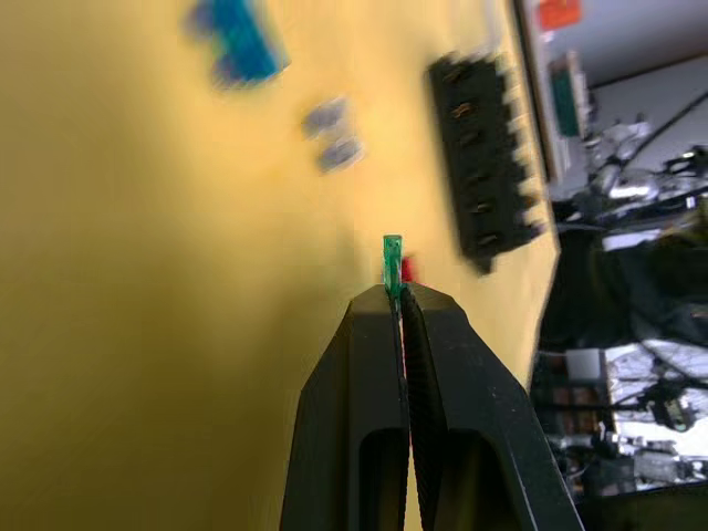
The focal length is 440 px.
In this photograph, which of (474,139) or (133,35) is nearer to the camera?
(133,35)

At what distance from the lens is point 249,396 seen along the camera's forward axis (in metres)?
0.080

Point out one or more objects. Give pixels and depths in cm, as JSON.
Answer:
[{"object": "green fuse", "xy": [392, 260], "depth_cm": 10.5}]

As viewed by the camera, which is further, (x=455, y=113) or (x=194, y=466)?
(x=455, y=113)

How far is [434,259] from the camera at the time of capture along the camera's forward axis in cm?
17.3

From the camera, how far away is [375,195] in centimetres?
13.9

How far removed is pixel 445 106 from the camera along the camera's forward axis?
0.197 metres

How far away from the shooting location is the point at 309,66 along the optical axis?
0.117 meters

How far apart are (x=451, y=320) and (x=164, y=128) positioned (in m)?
0.060

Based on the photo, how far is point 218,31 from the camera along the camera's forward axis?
0.088 meters

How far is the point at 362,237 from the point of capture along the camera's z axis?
127 mm

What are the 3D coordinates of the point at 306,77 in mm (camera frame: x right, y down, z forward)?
(-13, -50, 115)

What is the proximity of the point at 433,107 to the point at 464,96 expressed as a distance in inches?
0.57

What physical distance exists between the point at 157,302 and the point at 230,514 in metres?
0.037

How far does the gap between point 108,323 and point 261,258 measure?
34 millimetres

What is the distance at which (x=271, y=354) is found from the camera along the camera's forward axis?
8.7cm

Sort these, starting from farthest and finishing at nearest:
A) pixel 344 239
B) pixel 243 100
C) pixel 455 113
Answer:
pixel 455 113
pixel 344 239
pixel 243 100

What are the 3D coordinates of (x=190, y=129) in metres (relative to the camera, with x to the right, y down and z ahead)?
(-0.030, -0.025, 0.080)
